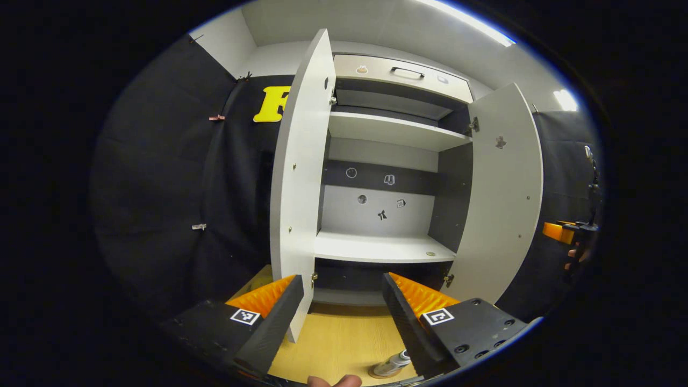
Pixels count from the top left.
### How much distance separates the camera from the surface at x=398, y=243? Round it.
It's about 0.60 meters away.

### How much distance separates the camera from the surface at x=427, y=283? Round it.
It's about 0.58 meters away.

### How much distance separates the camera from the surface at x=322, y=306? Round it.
It's about 0.55 meters away.

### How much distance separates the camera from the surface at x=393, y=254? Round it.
It's about 0.49 meters away.

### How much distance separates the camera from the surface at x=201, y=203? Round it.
It's about 0.71 meters away.

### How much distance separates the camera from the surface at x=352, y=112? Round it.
It's about 0.67 meters away.

